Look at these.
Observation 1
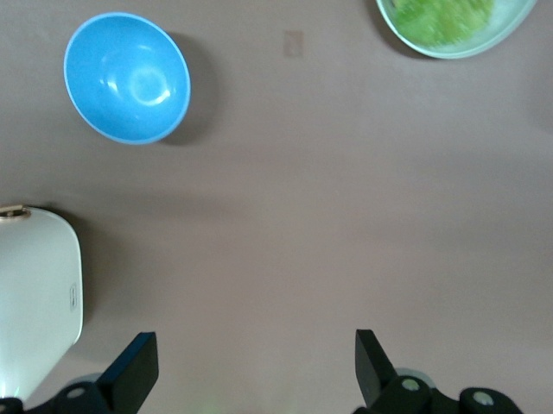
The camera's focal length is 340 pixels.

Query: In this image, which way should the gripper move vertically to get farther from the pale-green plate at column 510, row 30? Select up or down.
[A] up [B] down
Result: B
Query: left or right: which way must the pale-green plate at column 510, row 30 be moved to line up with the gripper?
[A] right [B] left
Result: B
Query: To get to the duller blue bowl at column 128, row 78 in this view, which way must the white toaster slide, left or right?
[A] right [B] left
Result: A
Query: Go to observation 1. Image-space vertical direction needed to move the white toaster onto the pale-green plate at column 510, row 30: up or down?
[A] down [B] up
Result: B
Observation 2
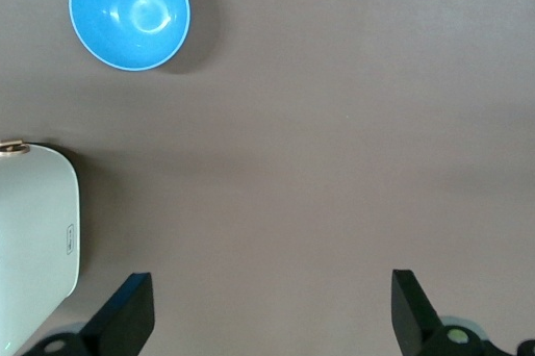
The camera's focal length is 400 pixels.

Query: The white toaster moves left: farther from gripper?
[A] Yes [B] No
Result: A
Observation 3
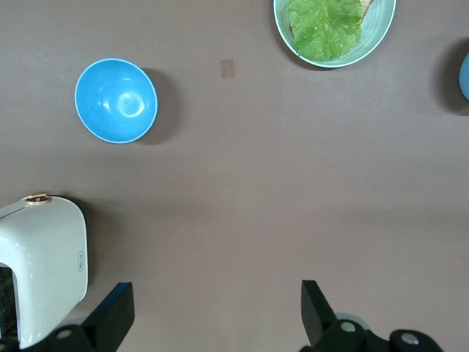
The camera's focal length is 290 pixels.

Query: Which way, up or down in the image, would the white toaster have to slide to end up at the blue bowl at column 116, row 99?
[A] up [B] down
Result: A
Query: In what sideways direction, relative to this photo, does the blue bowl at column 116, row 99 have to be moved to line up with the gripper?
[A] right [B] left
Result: A
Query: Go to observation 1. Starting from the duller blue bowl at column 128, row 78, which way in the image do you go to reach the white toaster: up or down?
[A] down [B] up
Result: A
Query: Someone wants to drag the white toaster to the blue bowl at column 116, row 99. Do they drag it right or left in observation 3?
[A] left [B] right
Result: B
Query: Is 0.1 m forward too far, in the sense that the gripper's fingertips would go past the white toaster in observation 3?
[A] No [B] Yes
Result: A
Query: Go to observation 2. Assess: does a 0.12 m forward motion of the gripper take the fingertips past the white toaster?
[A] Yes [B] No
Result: B
